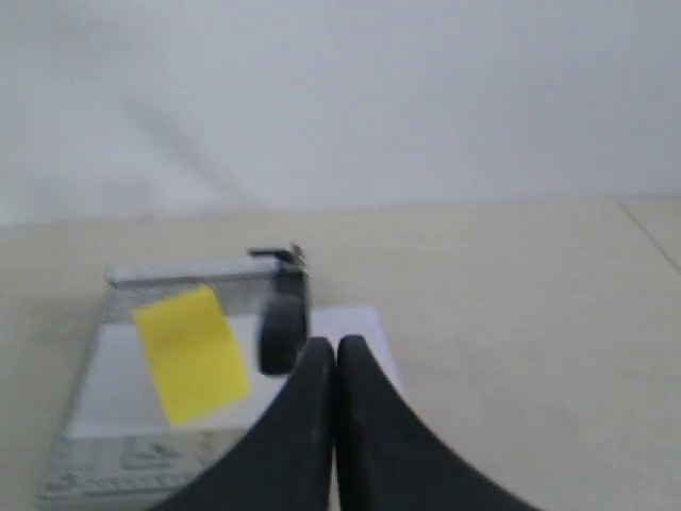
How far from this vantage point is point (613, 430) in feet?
1.333

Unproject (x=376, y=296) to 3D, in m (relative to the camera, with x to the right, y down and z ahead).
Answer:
(0.039, 0.064, 0.535)

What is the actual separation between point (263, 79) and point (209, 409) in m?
0.331

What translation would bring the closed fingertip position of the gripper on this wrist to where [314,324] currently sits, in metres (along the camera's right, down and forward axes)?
(-0.023, 0.056, 0.389)

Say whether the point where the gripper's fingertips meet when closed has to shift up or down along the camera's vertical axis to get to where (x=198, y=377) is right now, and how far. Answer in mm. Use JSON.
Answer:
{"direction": "down", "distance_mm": 70}

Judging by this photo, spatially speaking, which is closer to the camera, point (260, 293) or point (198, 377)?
point (198, 377)

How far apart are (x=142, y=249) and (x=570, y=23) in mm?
518

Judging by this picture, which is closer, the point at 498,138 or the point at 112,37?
the point at 112,37

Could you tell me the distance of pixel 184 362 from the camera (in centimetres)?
36.1

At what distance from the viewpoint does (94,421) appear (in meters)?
0.391

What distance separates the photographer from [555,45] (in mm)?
537

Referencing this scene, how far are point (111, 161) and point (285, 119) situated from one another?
8.24 inches

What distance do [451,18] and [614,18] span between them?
0.161m

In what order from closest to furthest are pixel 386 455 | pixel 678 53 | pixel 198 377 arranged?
pixel 386 455
pixel 198 377
pixel 678 53

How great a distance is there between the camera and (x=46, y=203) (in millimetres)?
642

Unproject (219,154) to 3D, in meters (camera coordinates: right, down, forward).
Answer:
(-0.137, -0.091, 0.605)

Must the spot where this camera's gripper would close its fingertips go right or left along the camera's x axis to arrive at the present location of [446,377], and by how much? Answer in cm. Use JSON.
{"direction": "right", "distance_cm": 9.3}

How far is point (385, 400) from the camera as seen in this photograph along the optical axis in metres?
0.088

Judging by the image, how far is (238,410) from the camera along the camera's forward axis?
0.394m

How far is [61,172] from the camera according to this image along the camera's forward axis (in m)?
0.615

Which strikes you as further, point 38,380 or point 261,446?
point 38,380

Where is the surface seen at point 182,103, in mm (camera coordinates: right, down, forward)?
(-167, -139, 564)

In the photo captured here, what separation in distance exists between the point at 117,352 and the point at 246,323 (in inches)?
4.23

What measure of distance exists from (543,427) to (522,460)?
35 mm

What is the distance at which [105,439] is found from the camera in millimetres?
379

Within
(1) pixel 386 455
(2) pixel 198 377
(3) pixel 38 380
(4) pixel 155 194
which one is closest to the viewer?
(1) pixel 386 455

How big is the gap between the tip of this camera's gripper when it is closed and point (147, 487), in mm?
296
